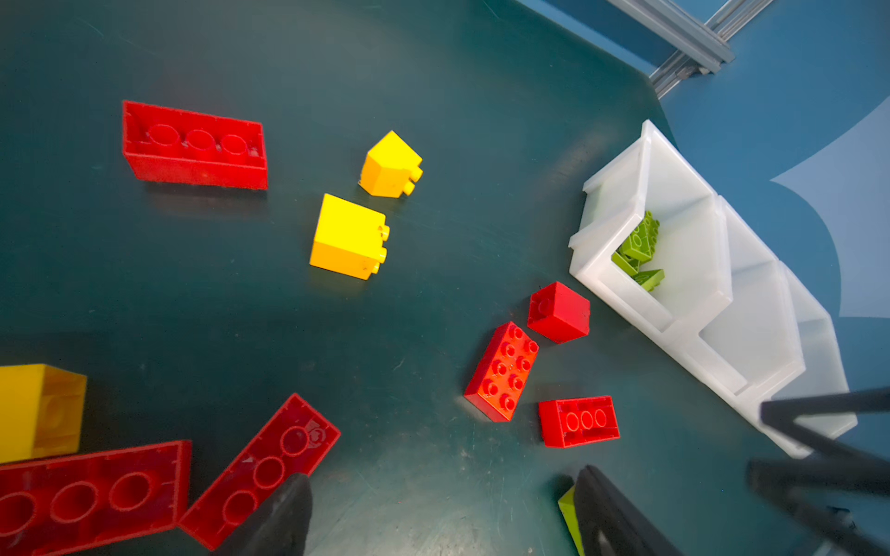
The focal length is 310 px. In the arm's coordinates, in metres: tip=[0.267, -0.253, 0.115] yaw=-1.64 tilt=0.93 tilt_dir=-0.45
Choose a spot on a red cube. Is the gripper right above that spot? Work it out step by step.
Red cube: pixel (561, 309)
Going straight down, the gripper lands at: (354, 459)
Gap right in the picture ≈ 0.148 m
Gap up in the picture ≈ 0.098 m
Picture right, in the arm's axes = (cos(yaw), sin(yaw)) = (cos(-1.64), sin(-1.64)) = (-0.069, -0.998)
Picture up, in the arm's axes = (-sin(yaw), cos(yaw)) = (0.998, -0.069)
Move = gap right · picture right + gap up · picture up = 0.148 · (-0.069, -0.998) + 0.098 · (0.998, -0.069) = (0.088, -0.154) m
New position = tip + move = (0.267, -0.253) + (0.088, -0.154) = (0.355, -0.407) m
Length of the move = √(0.088² + (-0.154)²) = 0.177 m
Lined up (within 0.02 m)? 0.177 ≥ 0.02, so no
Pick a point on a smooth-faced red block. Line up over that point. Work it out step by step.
Smooth-faced red block: pixel (181, 147)
Going straight down, the gripper lands at: (354, 459)
Gap right in the picture ≈ -0.114 m
Gap up in the picture ≈ 0.150 m
Picture right, in the arm's axes = (cos(yaw), sin(yaw)) = (cos(-1.64), sin(-1.64)) = (-0.069, -0.998)
Picture up, in the arm's axes = (-sin(yaw), cos(yaw)) = (0.998, -0.069)
Move = gap right · picture right + gap up · picture up = -0.114 · (-0.069, -0.998) + 0.150 · (0.998, -0.069) = (0.158, 0.103) m
New position = tip + move = (0.267, -0.253) + (0.158, 0.103) = (0.425, -0.150) m
Length of the move = √(0.158² + 0.103²) = 0.189 m
Already lined up (within 0.02 m)? 0.189 ≥ 0.02, so no
